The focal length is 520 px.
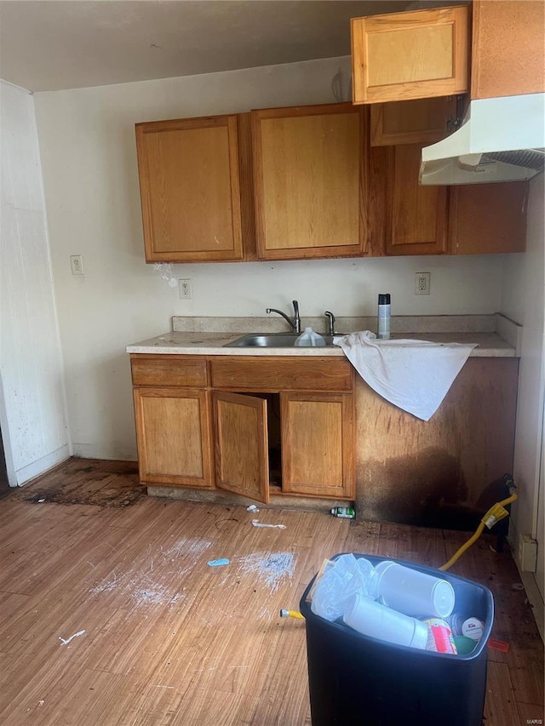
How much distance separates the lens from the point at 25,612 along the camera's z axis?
199cm

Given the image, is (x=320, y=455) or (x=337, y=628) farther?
(x=320, y=455)

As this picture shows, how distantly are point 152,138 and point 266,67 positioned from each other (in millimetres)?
743

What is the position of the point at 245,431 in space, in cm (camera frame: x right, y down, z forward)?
(-13, 34, 256)

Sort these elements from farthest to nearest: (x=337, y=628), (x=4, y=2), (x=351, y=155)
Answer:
(x=351, y=155) > (x=4, y=2) > (x=337, y=628)

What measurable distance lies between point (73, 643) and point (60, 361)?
2.09m

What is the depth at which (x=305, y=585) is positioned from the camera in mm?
2055

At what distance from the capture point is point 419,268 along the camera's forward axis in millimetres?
2781

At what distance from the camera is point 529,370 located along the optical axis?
204 cm

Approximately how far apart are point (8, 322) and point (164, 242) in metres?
1.10

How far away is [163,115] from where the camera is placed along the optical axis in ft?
9.87

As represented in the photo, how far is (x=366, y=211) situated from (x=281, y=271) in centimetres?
66

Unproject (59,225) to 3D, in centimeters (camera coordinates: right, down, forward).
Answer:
(-137, -89, 333)

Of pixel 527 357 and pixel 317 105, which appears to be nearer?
pixel 527 357

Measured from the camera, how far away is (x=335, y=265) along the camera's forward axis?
2893mm

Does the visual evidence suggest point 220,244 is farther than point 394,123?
Yes

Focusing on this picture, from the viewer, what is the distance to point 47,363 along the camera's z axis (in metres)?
3.38

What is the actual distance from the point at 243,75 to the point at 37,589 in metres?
2.73

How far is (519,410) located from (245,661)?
1478 millimetres

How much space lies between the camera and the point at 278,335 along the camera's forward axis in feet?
9.77

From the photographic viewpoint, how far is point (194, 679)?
5.35ft

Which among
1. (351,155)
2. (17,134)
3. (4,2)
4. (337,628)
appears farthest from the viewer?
(17,134)

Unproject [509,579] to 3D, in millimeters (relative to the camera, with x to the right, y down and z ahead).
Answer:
(942, 859, 2057)
